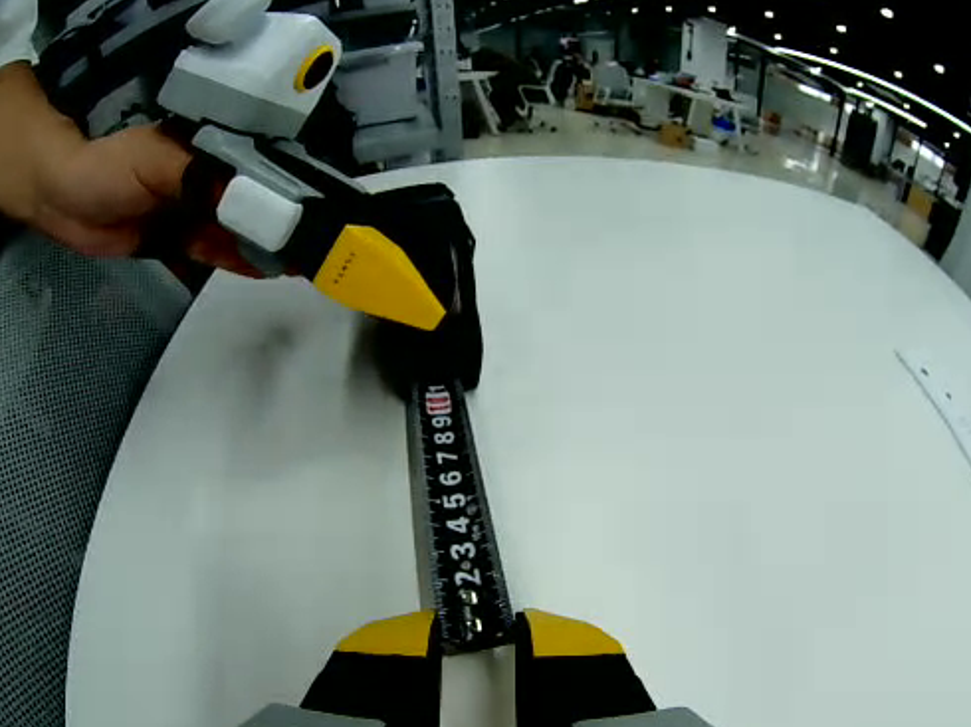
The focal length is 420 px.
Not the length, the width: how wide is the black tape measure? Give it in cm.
2.5 cm.
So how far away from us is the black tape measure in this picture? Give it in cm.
11.8 cm.
